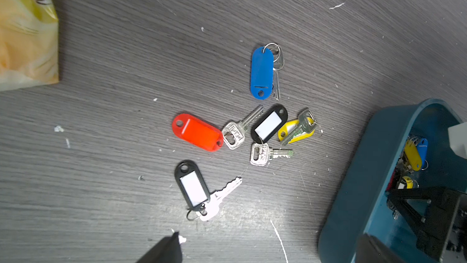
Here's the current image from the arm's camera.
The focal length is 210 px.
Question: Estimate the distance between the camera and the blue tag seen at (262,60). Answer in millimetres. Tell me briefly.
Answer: I'd estimate 208 mm.

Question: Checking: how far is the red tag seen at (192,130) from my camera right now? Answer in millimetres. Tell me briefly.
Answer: About 193 mm from the camera.

